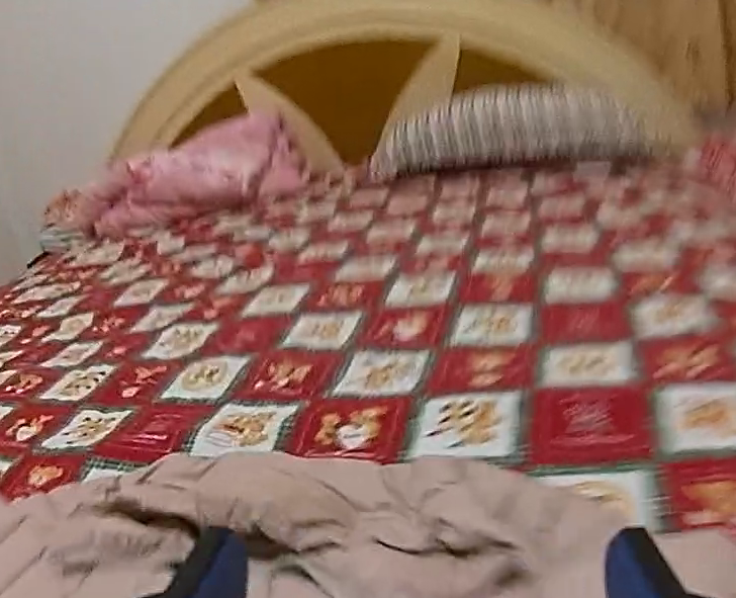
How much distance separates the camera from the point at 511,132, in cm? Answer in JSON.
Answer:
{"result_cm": 126.4}
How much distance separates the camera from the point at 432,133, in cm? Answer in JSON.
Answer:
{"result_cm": 131.8}
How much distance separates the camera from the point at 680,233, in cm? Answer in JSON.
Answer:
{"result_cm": 80.7}
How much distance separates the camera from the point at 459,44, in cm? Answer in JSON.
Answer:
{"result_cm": 153.5}
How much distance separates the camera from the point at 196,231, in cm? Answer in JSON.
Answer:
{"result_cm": 128.4}
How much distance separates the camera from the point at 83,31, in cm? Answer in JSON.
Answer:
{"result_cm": 181.2}
